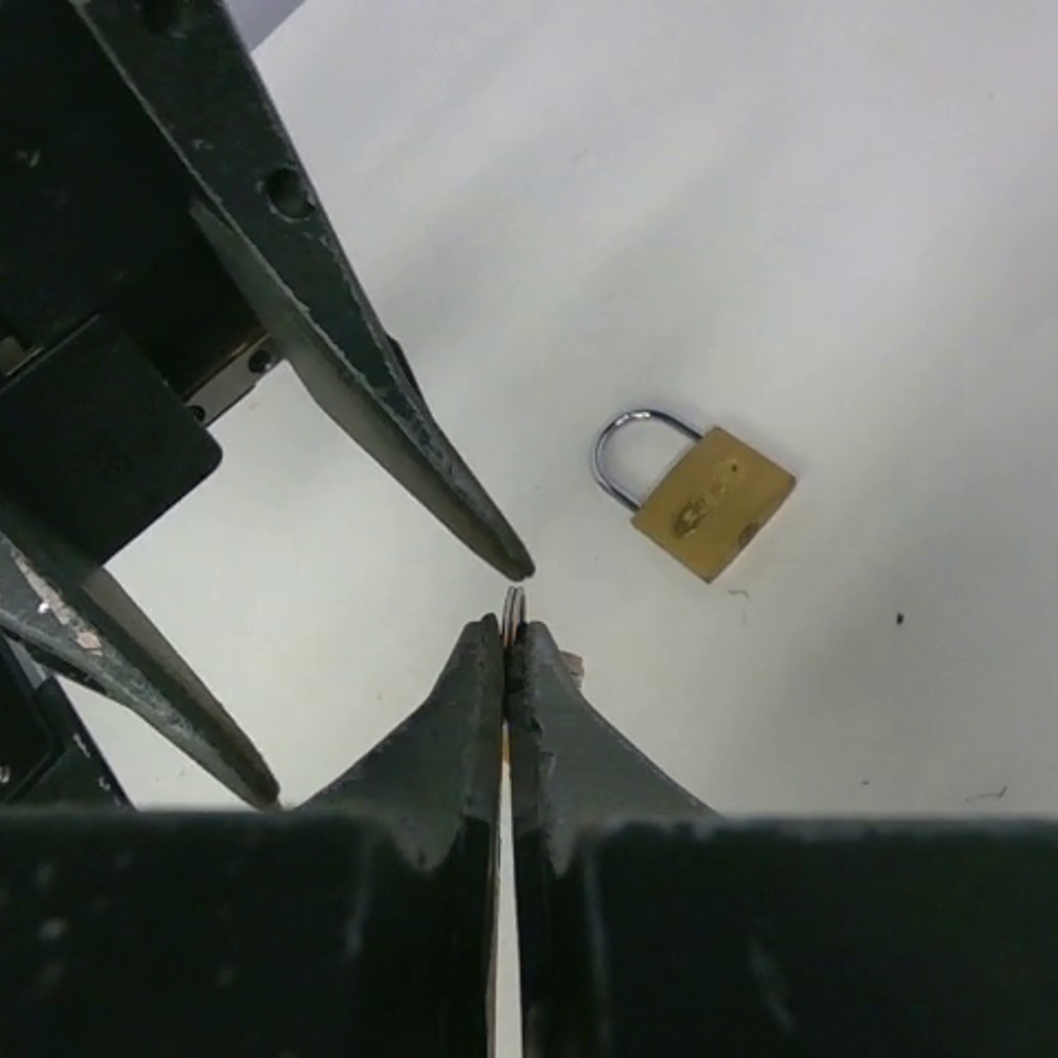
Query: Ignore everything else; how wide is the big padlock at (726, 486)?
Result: 6.3 centimeters
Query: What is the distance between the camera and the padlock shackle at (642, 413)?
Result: 51.2 centimeters
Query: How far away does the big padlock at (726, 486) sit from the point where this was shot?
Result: 46.5 centimeters
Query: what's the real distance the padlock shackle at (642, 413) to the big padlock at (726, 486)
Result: 7.1 centimeters
